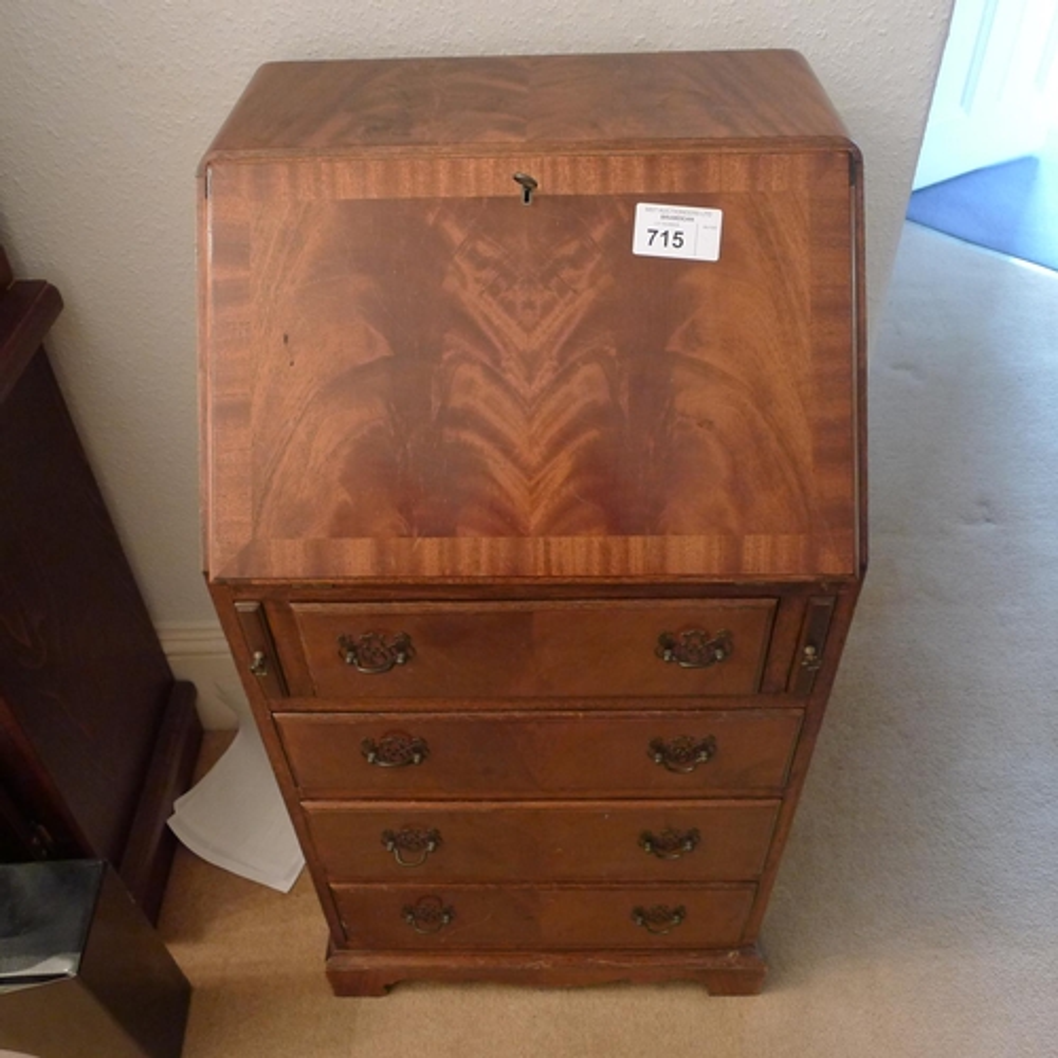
### Check whether the distance from the camera to the bottom drawer @ (538,915) is below 4 meters.
Yes

### Please tell me the depth of the wooden bureau carcass as seen from the camera. A rough figure will do.
About 1.3 meters from the camera.

### distance camera the drawer @ (538,752)
A rough figure will do.
Around 1.5 meters.

